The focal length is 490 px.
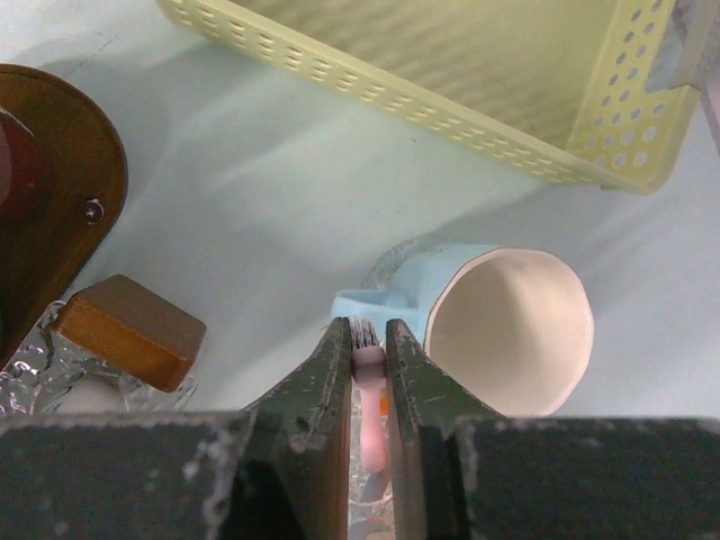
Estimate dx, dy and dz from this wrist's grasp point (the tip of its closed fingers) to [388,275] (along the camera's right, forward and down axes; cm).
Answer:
(1.6, 16.0, -1.5)

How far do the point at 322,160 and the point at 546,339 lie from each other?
0.545 ft

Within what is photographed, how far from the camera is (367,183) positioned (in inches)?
12.07

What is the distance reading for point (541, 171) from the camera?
0.985ft

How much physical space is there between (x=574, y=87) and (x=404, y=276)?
0.19 meters

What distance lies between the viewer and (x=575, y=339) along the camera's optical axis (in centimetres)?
22.2

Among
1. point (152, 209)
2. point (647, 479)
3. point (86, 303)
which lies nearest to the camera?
point (647, 479)

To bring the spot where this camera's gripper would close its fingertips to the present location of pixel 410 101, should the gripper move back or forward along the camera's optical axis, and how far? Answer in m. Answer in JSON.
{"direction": "forward", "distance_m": 0.104}

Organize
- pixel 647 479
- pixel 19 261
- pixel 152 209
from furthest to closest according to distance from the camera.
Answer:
1. pixel 152 209
2. pixel 19 261
3. pixel 647 479

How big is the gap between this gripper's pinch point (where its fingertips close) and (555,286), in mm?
115

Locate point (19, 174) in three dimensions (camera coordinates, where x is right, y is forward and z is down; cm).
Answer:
(-13.7, 19.6, -3.8)

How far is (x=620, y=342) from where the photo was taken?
0.36 m

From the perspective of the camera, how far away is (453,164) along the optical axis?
0.32 meters

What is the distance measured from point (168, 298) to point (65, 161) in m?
0.09

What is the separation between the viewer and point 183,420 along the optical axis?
3.5 cm

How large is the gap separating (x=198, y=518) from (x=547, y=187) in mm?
342

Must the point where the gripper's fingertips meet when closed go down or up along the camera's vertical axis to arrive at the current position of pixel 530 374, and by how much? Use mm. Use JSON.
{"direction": "down", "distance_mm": 33}

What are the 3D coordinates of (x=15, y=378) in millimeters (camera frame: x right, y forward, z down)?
(-152, 215, 48)

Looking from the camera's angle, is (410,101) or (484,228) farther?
(484,228)

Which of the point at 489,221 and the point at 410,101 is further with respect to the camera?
the point at 489,221

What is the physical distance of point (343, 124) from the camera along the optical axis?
299 millimetres

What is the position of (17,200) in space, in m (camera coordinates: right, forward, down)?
(-0.144, 0.204, -0.029)

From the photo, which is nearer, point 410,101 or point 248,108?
point 410,101

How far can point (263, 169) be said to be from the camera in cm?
29.2

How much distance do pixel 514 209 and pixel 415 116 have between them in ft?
0.34

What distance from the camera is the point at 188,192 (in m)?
0.28
